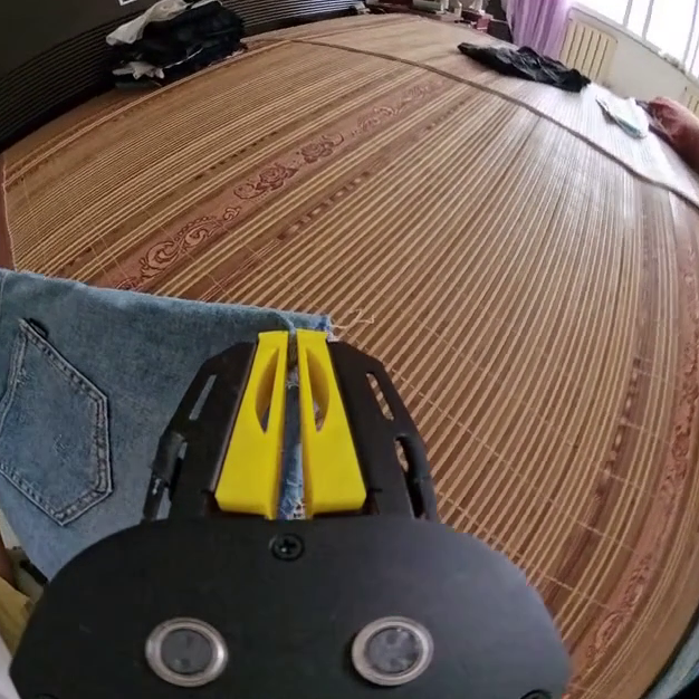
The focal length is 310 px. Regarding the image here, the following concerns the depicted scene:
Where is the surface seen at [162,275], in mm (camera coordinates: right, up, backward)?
(-228, 86, -329)

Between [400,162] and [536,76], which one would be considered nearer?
[400,162]

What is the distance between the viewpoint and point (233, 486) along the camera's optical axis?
0.064m

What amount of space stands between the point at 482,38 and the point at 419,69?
3.284 feet

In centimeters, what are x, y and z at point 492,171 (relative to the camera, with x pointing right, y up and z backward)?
(26.0, 28.9, -45.8)

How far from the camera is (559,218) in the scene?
42.3 centimetres

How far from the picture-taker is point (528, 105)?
2.017 ft

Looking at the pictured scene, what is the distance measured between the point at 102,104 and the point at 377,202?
998mm

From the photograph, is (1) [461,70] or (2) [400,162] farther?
(1) [461,70]

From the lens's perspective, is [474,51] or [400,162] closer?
[400,162]

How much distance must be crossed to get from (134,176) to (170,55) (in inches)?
22.70

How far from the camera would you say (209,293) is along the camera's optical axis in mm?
324

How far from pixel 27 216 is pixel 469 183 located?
0.828m

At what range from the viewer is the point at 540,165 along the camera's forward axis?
1.586 ft

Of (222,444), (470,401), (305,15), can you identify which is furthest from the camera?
(305,15)

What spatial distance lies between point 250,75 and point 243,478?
3.169 feet

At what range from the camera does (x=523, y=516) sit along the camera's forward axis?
0.259 meters

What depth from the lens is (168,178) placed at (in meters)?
0.405

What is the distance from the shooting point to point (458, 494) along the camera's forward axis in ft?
0.871

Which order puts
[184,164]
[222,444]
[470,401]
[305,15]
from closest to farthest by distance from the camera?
[222,444] < [470,401] < [184,164] < [305,15]

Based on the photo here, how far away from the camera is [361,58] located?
2.252ft

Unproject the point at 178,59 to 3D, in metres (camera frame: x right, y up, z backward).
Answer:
(-0.478, 0.845, -0.561)

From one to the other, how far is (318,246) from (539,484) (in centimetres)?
35.6
